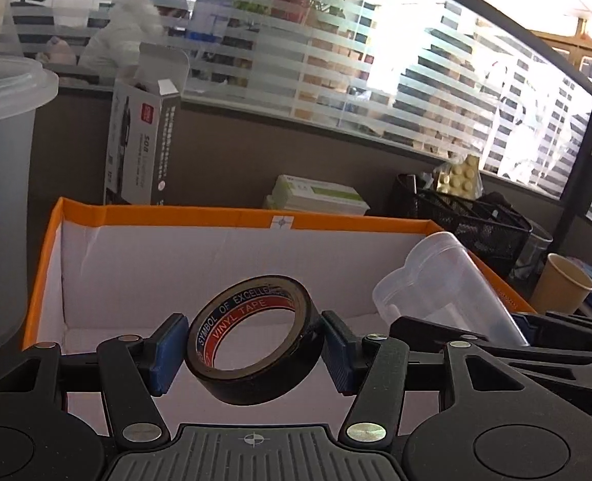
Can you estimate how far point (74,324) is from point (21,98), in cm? 16.2 centimetres
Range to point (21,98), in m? 0.136 metres
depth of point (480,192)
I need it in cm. 49.1 centimetres
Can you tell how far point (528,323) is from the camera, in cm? 18.5 centimetres
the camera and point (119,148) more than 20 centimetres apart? Yes
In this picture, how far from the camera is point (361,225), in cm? 28.2 centimetres
